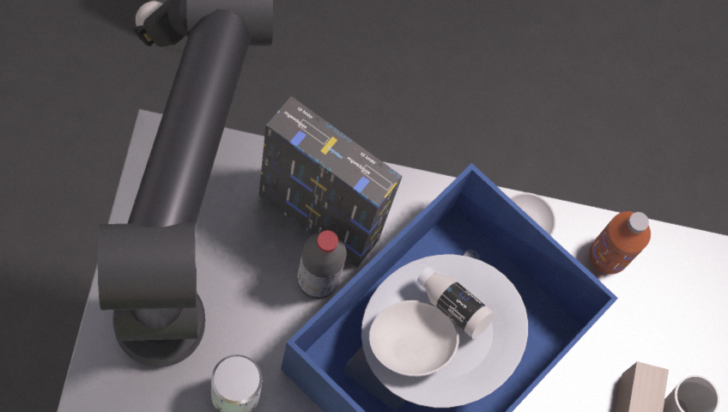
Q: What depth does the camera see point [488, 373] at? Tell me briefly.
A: The range from the camera to point [488, 373] is 198cm.
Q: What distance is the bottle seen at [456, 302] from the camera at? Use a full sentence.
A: In camera coordinates, the bottle seen at [456, 302] has a depth of 198cm.
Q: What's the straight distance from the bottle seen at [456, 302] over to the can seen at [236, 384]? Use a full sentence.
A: The bottle seen at [456, 302] and the can seen at [236, 384] are 34cm apart.
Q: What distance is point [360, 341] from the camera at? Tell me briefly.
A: The photo places point [360, 341] at a depth of 212cm.
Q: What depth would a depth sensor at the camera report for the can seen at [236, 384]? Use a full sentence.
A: Along the camera's viewing axis, the can seen at [236, 384] is 196cm out.
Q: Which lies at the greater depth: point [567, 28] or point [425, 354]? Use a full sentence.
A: Between point [567, 28] and point [425, 354], the object deeper in the scene is point [567, 28].
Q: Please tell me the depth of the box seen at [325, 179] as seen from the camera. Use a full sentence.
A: The z-distance from the camera to the box seen at [325, 179] is 194cm.
